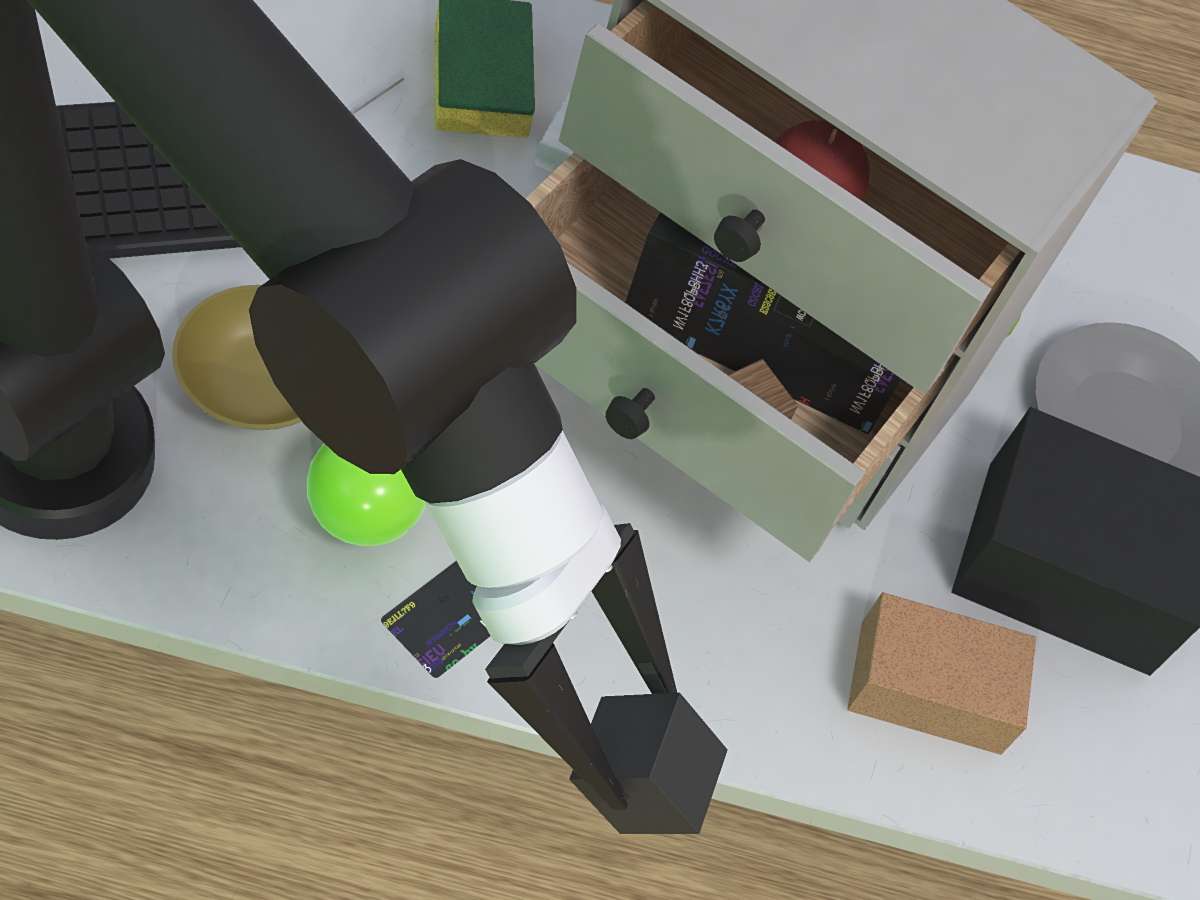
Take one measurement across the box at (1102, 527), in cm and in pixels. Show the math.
True size ≈ 13.5 cm
Opposite edges: (1057, 636), (1134, 450)
Size in pixels = sqrt((1134 - 1057)^2 + (636 - 450)^2) = 201 px
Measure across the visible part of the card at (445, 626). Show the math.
True size ≈ 5.3 cm
Opposite edges: (418, 590), (467, 654)
Size in pixels = sqrt((467 - 418)^2 + (654 - 590)^2) = 81 px
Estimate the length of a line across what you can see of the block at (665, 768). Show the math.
True size ≈ 5.7 cm
Opposite edges: (601, 746), (715, 785)
Size in pixels = sqrt((715 - 601)^2 + (785 - 746)^2) = 120 px
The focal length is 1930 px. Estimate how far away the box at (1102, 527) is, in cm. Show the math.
Distance = focal length * true size / size in pixels = 1930 * 13.5 / 201 = 129.6 cm
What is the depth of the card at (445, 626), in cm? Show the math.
Distance = focal length * true size / size in pixels = 1930 * 5.3 / 81 = 126.3 cm
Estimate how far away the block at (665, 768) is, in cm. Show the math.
Distance = focal length * true size / size in pixels = 1930 * 5.7 / 120 = 91.7 cm
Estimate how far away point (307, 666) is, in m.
1.202
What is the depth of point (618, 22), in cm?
113.9
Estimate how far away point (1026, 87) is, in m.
1.122
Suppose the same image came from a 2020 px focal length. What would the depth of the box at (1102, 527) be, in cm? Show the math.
Distance = focal length * true size / size in pixels = 2020 * 13.5 / 201 = 135.7 cm
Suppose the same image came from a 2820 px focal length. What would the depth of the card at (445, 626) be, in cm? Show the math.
Distance = focal length * true size / size in pixels = 2820 * 5.3 / 81 = 184.5 cm
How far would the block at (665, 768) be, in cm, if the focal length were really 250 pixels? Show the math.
Distance = focal length * true size / size in pixels = 250 * 5.7 / 120 = 11.9 cm
